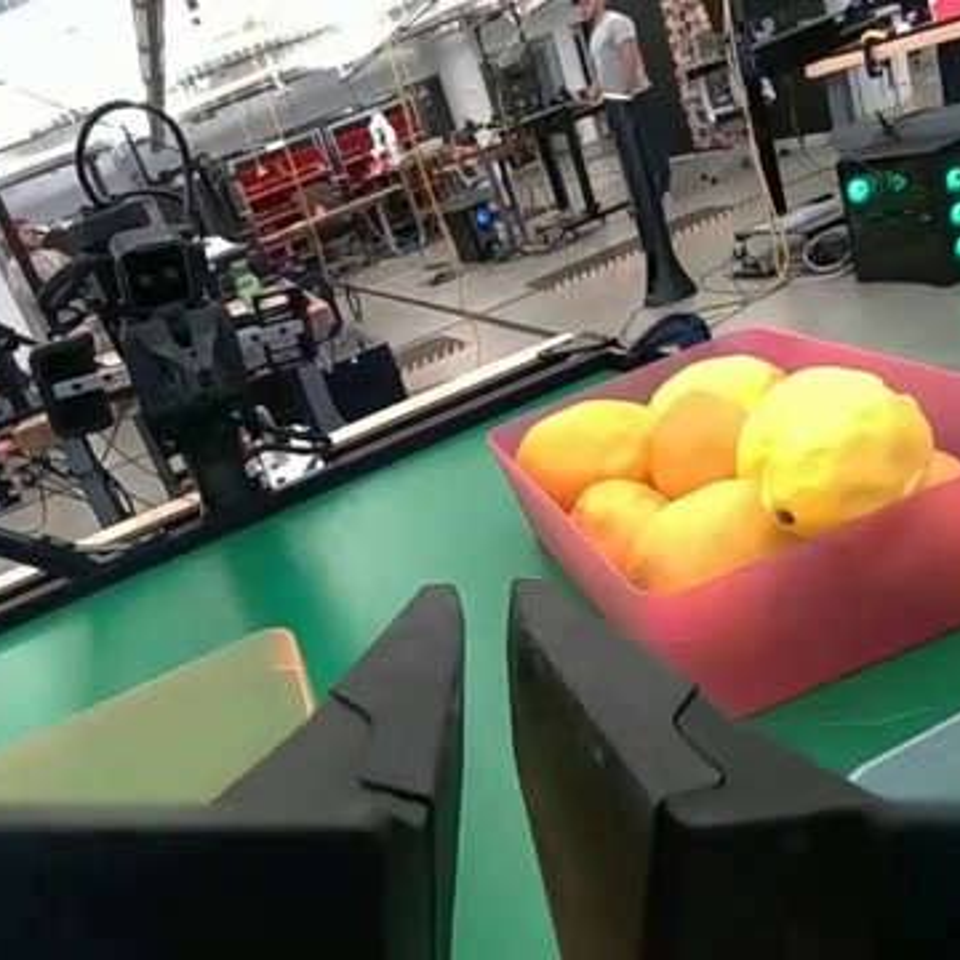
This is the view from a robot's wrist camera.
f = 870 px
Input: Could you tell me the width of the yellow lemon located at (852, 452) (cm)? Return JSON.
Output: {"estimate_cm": 4.3}
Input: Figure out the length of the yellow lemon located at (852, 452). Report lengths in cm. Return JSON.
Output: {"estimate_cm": 6.3}
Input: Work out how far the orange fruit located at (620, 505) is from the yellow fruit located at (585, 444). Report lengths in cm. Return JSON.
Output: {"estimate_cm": 7.4}
